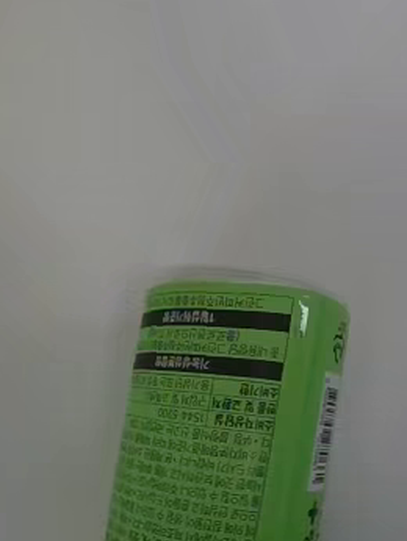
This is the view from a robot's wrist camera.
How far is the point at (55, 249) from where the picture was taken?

Maybe 22.7 cm.

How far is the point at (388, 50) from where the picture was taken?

Maybe 24.4 cm.

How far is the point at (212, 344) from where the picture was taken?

Maybe 16.1 cm.

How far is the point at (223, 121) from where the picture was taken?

Maybe 23.8 cm.

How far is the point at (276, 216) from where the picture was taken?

Maybe 22.8 cm.

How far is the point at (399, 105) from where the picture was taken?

Maybe 23.8 cm.

